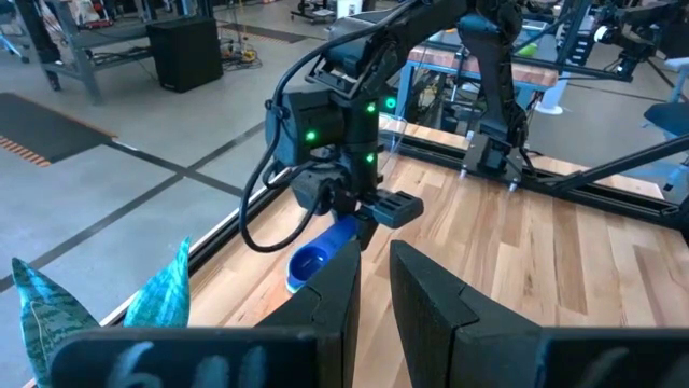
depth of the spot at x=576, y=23 approx. 1.46 m
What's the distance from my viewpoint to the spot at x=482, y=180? approx. 0.77 m
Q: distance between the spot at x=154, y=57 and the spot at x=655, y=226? approx. 3.77 m
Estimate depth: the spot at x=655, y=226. approx. 0.66 m
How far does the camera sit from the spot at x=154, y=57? approx. 3.24 m
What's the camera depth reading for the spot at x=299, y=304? approx. 0.07 m
